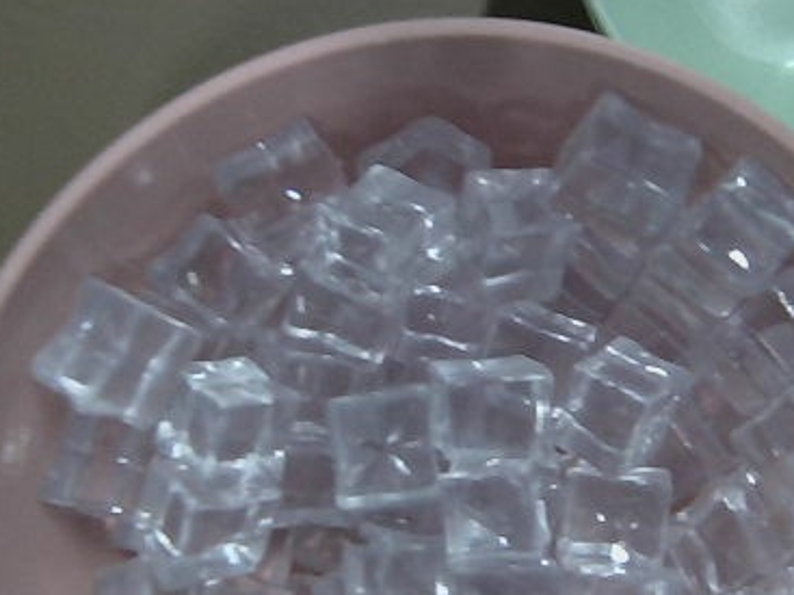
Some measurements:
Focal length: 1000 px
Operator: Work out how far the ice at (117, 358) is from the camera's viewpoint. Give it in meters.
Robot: 0.215 m.
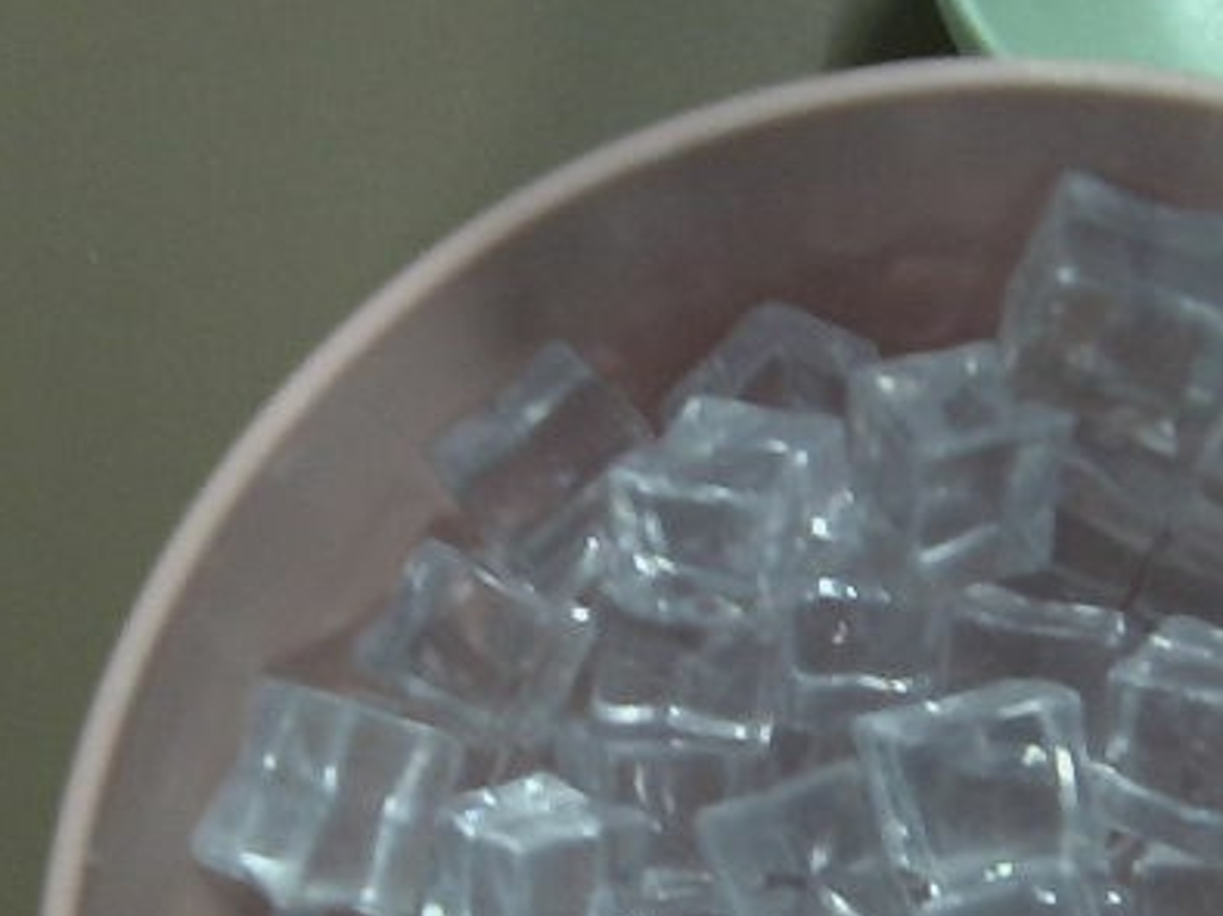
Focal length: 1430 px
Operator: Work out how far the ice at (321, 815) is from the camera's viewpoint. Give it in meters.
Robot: 0.181 m.
